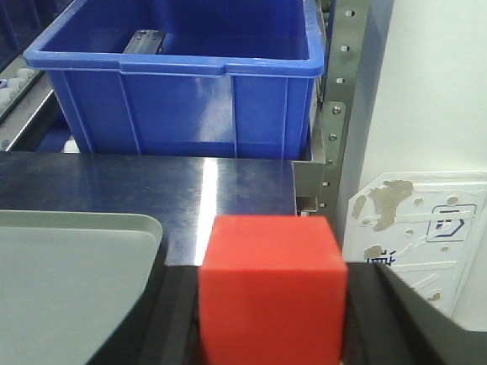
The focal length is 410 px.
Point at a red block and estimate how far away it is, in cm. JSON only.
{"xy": [273, 271], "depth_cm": 8.6}
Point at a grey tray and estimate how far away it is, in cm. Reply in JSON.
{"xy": [76, 269], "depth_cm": 38.6}
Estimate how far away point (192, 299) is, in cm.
9.2
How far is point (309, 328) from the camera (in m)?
0.091
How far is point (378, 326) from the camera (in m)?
0.085
